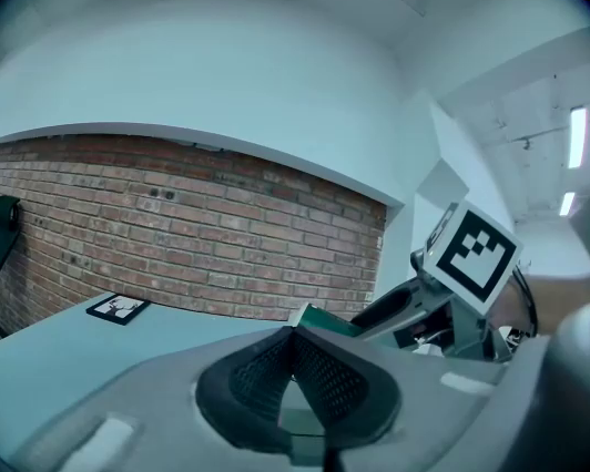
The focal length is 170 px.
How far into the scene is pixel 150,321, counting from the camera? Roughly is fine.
41 centimeters
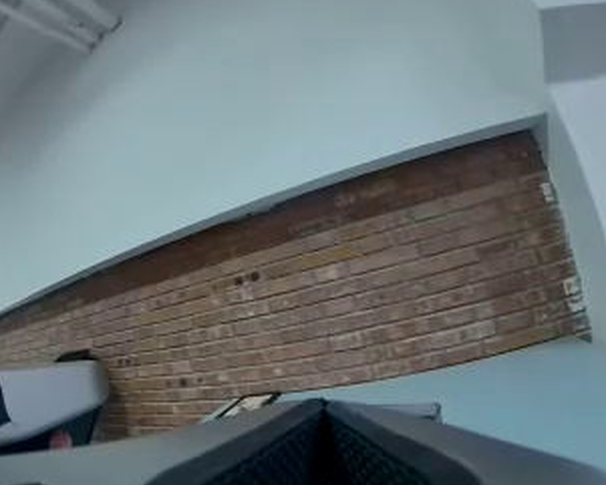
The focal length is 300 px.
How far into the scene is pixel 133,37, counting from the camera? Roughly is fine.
137 centimeters
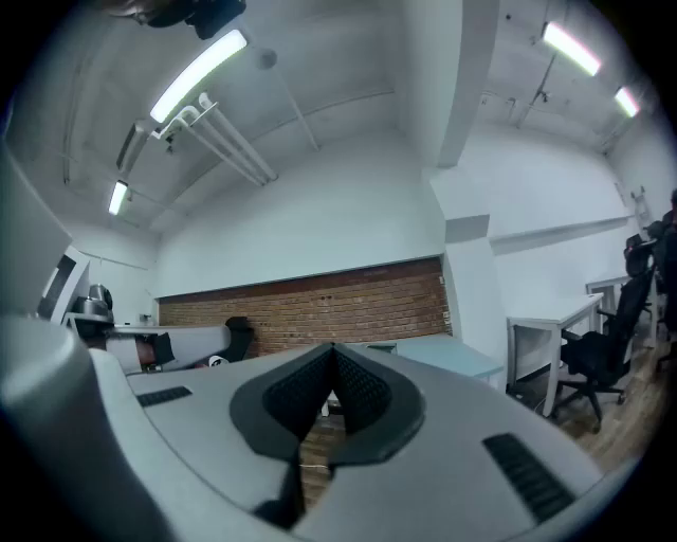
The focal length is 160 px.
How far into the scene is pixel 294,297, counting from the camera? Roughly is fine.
165 centimeters
